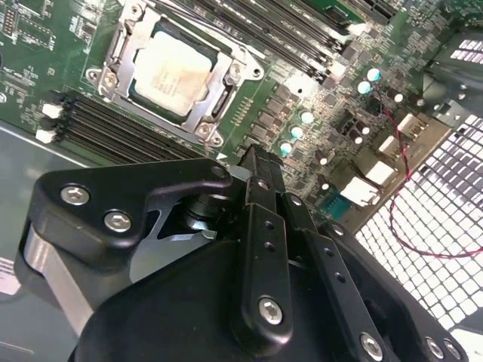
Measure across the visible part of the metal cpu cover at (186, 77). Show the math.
True span ≈ 8.2 cm
Endpoints: (114, 36), (230, 103)
Apparent span = √((230 − 114)² + (103 − 36)²) = 134 px
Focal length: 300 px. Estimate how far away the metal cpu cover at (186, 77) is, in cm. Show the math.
Distance from the camera = focal length × true span / apparent span = 300 × 8.2 / 134 = 18.4 cm
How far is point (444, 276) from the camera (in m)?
0.15
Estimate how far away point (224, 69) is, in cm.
19.0
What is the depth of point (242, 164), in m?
0.16
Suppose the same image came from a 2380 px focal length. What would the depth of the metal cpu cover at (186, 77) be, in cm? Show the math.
Distance from the camera = focal length × true span / apparent span = 2380 × 8.2 / 134 = 145.6 cm
